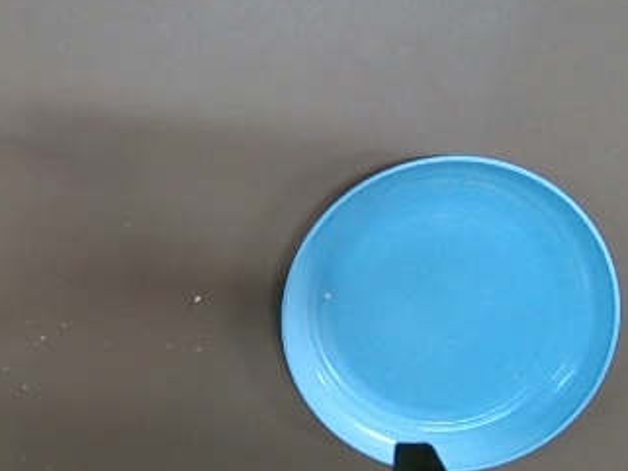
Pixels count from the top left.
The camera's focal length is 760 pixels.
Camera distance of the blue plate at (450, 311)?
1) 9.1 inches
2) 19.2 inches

2)

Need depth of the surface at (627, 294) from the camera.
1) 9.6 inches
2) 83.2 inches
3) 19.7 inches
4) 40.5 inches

3)

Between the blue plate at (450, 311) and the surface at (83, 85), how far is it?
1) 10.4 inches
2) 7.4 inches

1)

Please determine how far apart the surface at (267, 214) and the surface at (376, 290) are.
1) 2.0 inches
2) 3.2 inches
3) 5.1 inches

2)

